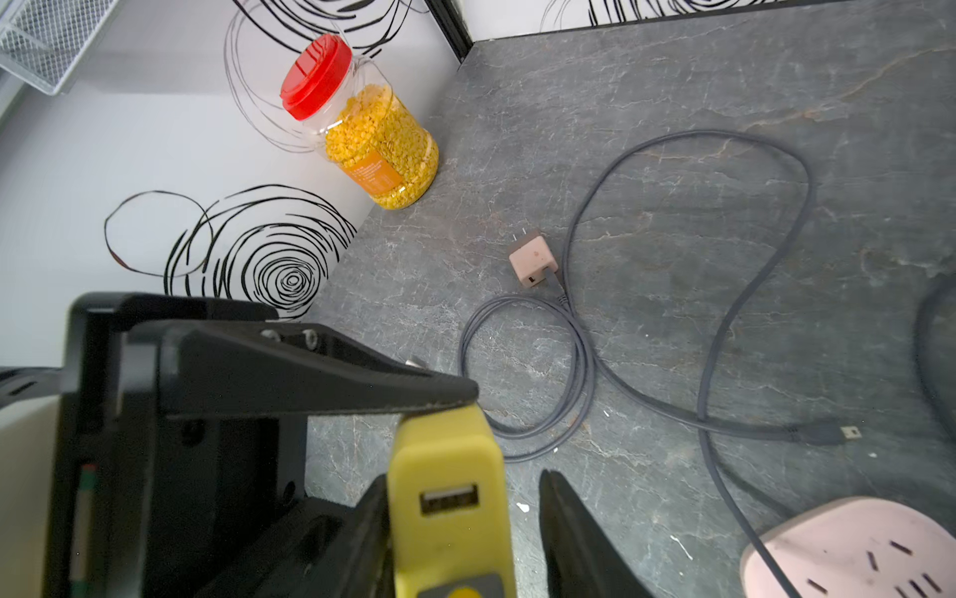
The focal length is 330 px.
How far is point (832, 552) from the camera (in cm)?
17.6
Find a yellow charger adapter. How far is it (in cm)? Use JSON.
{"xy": [446, 468], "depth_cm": 7.0}
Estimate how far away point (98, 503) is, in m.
0.076
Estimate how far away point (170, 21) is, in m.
0.416
